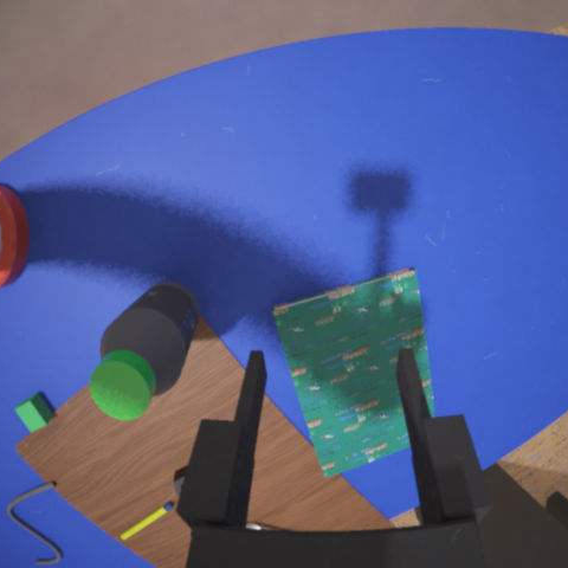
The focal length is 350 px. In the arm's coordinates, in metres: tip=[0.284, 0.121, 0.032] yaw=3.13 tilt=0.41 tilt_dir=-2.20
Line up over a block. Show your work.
Block: at (34, 412)
Going straight down, the gripper lands at: (298, 309)
Error right in the picture ≈ -0.247 m
Error up in the picture ≈ -0.079 m
Picture right, in the arm's axes = (cos(yaw), sin(yaw)) = (cos(3.13), sin(3.13)) = (-1.000, 0.012)
Picture up, in the arm's axes = (-sin(yaw), cos(yaw)) = (-0.012, -1.000)
Move = error right × picture right + error up × picture up = -0.247 × (-1.000, 0.012) + (-0.079) × (-0.012, -1.000) = (0.248, 0.076) m
Target = tip + move = (0.284, 0.121) + (0.248, 0.076) = (0.532, 0.197) m
Length of the move = √(0.248² + 0.076²) = 0.259 m
Lined up to begin with (within 0.02 m)? 0.259 ≥ 0.02, so no
